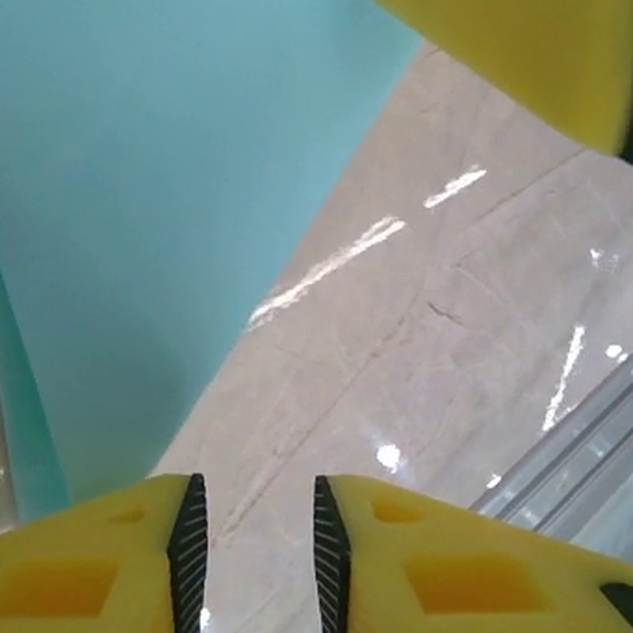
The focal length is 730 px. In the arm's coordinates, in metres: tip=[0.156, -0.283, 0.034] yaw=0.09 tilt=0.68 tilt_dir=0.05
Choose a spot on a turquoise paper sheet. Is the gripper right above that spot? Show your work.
Turquoise paper sheet: pixel (179, 65)
Going straight down, the gripper lands at: (171, 425)
Error right in the image ≈ 0.003 m
Error up in the image ≈ 0.053 m
Image right, in the arm's axes = (cos(yaw), sin(yaw)) = (cos(0.09), sin(0.09)) = (0.996, 0.090)
Image up, in the arm's axes = (-sin(yaw), cos(yaw)) = (-0.090, 0.996)
Move = error right × image right + error up × image up = 0.003 × (0.996, 0.090) + 0.053 × (-0.090, 0.996) = (-0.002, 0.053) m
New position = tip + move = (0.156, -0.283) + (-0.002, 0.053) = (0.154, -0.230) m
Distance to move = √((-0.002)² + 0.053²) = 0.053 m
Lined up (within 0.02 m)? 0.053 ≥ 0.02, so no
